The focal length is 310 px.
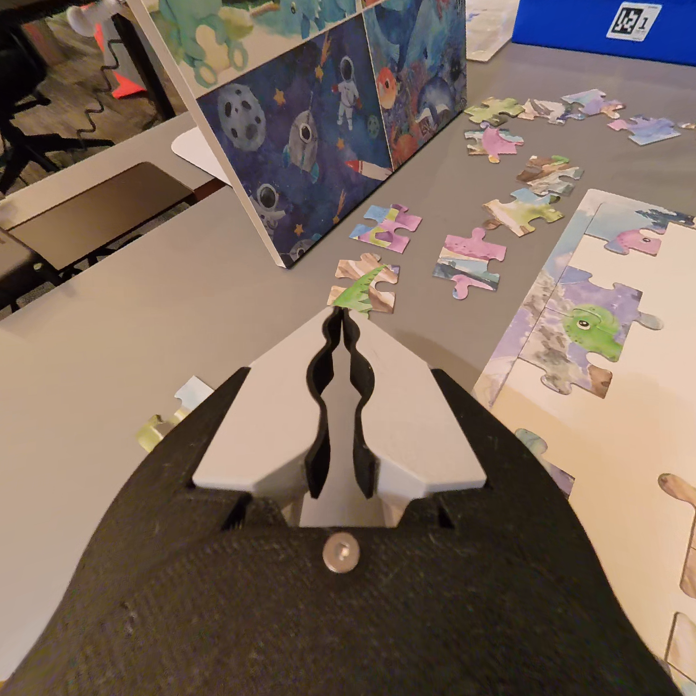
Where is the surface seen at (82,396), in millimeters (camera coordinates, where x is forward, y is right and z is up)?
(195, -168, -31)

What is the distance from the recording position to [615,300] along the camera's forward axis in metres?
0.20

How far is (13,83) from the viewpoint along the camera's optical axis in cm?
126.5

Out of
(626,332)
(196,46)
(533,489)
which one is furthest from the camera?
(626,332)

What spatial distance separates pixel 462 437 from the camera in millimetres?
75

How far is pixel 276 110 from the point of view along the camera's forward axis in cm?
19.0

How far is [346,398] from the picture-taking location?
18.3 cm

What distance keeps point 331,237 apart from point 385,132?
0.355 feet

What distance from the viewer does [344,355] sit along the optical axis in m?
0.20

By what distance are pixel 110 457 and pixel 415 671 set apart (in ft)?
0.65

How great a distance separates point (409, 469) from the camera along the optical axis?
0.222ft

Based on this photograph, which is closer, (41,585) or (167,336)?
(41,585)

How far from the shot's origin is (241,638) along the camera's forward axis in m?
0.04

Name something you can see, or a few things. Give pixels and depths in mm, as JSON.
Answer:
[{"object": "green fern", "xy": [364, 283], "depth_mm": 226}, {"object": "picture board", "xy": [329, 107], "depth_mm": 217}, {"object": "grey table", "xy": [139, 333], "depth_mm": 218}, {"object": "puzzle tray", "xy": [622, 432], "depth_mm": 163}]

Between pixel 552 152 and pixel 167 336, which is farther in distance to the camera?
pixel 552 152

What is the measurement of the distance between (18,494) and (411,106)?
400 millimetres

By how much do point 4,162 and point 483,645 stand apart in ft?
7.99

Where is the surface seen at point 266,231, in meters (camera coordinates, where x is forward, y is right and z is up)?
(0.212, -0.057, 0.081)
